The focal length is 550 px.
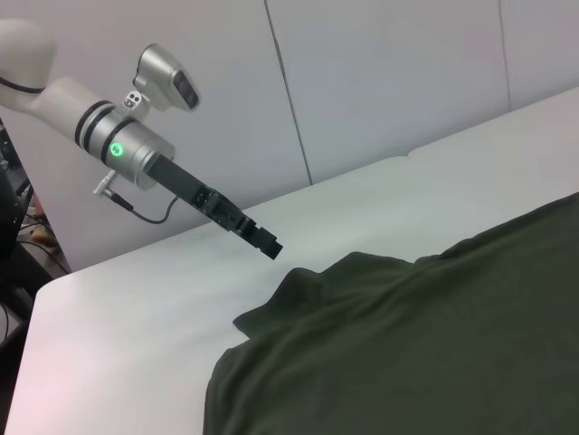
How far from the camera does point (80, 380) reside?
1.794ft

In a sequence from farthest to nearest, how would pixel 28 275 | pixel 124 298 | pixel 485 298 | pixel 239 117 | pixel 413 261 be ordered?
pixel 28 275 → pixel 239 117 → pixel 124 298 → pixel 413 261 → pixel 485 298

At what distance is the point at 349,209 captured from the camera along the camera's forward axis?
757 millimetres

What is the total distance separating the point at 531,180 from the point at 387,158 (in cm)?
27.9

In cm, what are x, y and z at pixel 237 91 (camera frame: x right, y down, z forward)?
(-8.6, -19.3, 83.1)

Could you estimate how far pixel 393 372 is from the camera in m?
0.421

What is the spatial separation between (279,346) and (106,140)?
250 millimetres

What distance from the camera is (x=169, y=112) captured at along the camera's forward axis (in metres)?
0.813

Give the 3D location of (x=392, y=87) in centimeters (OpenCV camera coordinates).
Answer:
(16.0, -21.6, 90.3)

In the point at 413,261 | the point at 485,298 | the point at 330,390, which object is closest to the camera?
the point at 330,390

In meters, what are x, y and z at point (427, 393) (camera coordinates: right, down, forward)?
(0.094, 0.124, 0.392)

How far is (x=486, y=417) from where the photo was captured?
35.9cm

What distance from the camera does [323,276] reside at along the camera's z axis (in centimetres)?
58.8

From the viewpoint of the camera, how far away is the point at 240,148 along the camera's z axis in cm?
86.1

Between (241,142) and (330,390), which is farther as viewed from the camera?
(241,142)

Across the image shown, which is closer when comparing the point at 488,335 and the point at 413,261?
the point at 488,335

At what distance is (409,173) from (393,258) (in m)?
0.271

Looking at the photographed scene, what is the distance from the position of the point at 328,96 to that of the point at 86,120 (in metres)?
0.445

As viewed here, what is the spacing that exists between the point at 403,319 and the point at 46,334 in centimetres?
43.1

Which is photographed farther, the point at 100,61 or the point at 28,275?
the point at 28,275

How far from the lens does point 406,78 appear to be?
905 millimetres

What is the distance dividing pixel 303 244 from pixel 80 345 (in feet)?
0.930

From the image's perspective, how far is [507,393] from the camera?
37.3 centimetres
